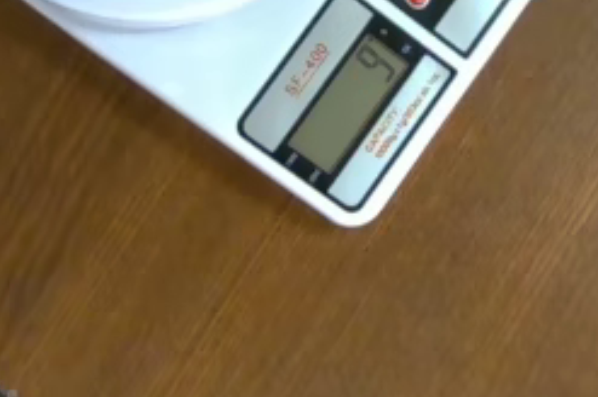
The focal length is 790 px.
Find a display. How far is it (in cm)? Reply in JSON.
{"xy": [374, 71], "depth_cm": 29.8}
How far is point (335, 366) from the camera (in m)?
0.309
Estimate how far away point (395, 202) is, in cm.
31.4
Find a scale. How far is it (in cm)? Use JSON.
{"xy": [308, 25], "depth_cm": 29.3}
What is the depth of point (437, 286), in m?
0.313
